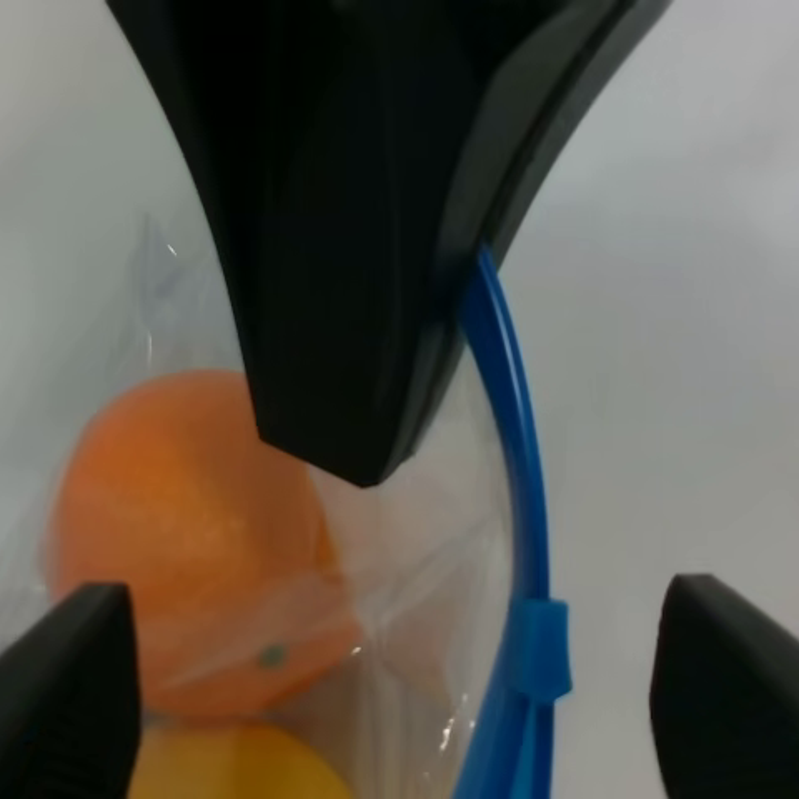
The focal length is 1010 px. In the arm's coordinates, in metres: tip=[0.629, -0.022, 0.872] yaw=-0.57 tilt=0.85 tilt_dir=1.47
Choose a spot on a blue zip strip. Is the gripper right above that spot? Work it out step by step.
Blue zip strip: pixel (508, 756)
Spot straight below the gripper: (636, 697)
Error right in the image ~ 0.021 m (measured in the arm's xy plane; from this camera angle, the point appears left of the landing spot)
Error up in the image ~ -0.013 m
Image right, in the arm's axes = (cos(yaw), sin(yaw)) = (cos(-0.57), sin(-0.57)) = (0.842, -0.540)
Image up, in the arm's axes = (-sin(yaw), cos(yaw)) = (0.540, 0.842)
Move = error right * image right + error up * image up = 0.021 * (0.842, -0.540) + (-0.013) * (0.540, 0.842) = (0.011, -0.022) m
New position = tip + move = (0.629, -0.022) + (0.011, -0.022) = (0.640, -0.044) m
Distance to move = sqrt(0.011**2 + (-0.022)**2) = 0.025 m
Lined up (within 0.02 m)? 0.025 >= 0.02, so no
